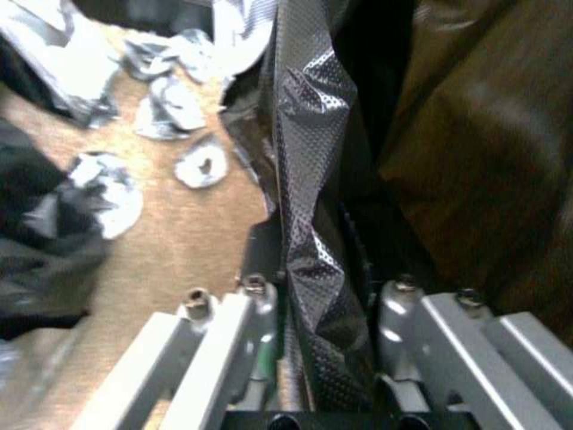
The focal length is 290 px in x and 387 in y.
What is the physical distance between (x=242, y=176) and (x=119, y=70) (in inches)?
6.30

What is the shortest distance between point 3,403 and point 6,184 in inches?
4.43

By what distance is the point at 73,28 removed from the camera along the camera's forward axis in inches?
10.53

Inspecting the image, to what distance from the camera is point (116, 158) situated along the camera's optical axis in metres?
0.305

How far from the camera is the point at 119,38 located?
1.120 ft

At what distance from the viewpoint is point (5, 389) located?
19.5cm

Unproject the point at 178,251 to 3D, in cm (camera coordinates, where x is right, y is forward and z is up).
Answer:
(-11.7, 30.9, -2.8)

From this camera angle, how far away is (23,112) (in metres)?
0.259

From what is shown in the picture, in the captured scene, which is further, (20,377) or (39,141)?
(39,141)

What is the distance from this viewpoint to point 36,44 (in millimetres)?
242

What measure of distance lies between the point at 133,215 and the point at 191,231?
6.0 centimetres

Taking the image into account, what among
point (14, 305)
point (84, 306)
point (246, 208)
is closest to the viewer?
point (14, 305)

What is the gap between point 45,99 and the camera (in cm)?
26.0

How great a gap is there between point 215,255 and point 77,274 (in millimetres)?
126

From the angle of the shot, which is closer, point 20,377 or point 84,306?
point 20,377

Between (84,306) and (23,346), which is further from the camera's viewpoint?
(84,306)

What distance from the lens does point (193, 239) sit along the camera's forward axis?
0.318m

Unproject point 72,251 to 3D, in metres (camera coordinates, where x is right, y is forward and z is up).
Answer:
(-0.169, 0.226, -0.020)

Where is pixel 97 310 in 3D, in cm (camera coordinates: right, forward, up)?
(-17.7, 26.8, -6.5)

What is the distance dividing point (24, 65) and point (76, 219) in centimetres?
10.5

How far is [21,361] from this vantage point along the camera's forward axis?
20.1cm

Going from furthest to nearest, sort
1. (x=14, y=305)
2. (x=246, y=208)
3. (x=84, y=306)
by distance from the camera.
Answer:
1. (x=246, y=208)
2. (x=84, y=306)
3. (x=14, y=305)

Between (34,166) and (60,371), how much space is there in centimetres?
13.0
